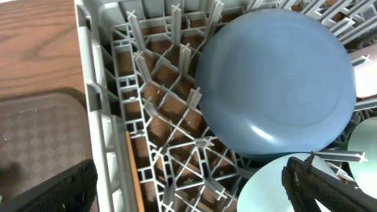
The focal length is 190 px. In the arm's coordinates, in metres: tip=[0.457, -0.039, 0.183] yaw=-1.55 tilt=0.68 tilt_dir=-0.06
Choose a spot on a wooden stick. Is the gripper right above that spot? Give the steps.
Wooden stick: at (135, 171)
Where the gripper would land: (179, 162)
Offset right in the image: about -0.057 m
Offset up in the image: about -0.011 m
Image right, in the arm's axes = (cos(yaw), sin(yaw)) = (cos(-1.55), sin(-1.55)) = (0.021, -1.000)
Image up, in the arm's axes = (-sin(yaw), cos(yaw)) = (1.000, 0.021)
Move = offset right * image right + offset up * image up = -0.057 * (0.021, -1.000) + (-0.011) * (1.000, 0.021) = (-0.012, 0.057) m
New position = tip + move = (0.457, -0.039) + (-0.012, 0.057) = (0.445, 0.018) m
Length of the move = sqrt((-0.012)^2 + 0.057^2) = 0.058 m
Lined up (within 0.02 m)? 0.058 >= 0.02, so no
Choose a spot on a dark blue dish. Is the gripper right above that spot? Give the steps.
Dark blue dish: at (277, 77)
Where the gripper would land: (179, 162)
Offset right in the image: about 0.102 m
Offset up in the image: about 0.091 m
Image right, in the arm's axes = (cos(yaw), sin(yaw)) = (cos(-1.55), sin(-1.55)) = (0.021, -1.000)
Image up, in the arm's axes = (-sin(yaw), cos(yaw)) = (1.000, 0.021)
Move = offset right * image right + offset up * image up = 0.102 * (0.021, -1.000) + 0.091 * (1.000, 0.021) = (0.093, -0.100) m
New position = tip + move = (0.457, -0.039) + (0.093, -0.100) = (0.550, -0.139) m
Length of the move = sqrt(0.093^2 + (-0.100)^2) = 0.137 m
Lined up (within 0.02 m)? 0.137 >= 0.02, so no
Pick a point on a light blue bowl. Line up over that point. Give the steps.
Light blue bowl: at (271, 188)
Where the gripper would land: (179, 162)
Offset right in the image: about 0.088 m
Offset up in the image: about -0.022 m
Image right, in the arm's axes = (cos(yaw), sin(yaw)) = (cos(-1.55), sin(-1.55)) = (0.021, -1.000)
Image up, in the arm's axes = (-sin(yaw), cos(yaw)) = (1.000, 0.021)
Move = offset right * image right + offset up * image up = 0.088 * (0.021, -1.000) + (-0.022) * (1.000, 0.021) = (-0.020, -0.088) m
New position = tip + move = (0.457, -0.039) + (-0.020, -0.088) = (0.437, -0.127) m
Length of the move = sqrt((-0.020)^2 + (-0.088)^2) = 0.090 m
Lined up to begin with (within 0.02 m)? 0.090 >= 0.02, so no
